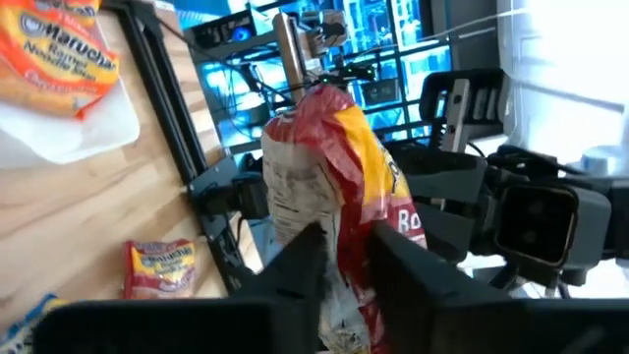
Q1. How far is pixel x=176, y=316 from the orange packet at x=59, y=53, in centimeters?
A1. 39.4 cm.

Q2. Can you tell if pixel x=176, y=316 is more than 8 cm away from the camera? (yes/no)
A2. No.

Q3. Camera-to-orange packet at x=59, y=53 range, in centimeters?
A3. 31.3 cm.

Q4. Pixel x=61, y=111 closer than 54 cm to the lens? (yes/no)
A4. Yes.

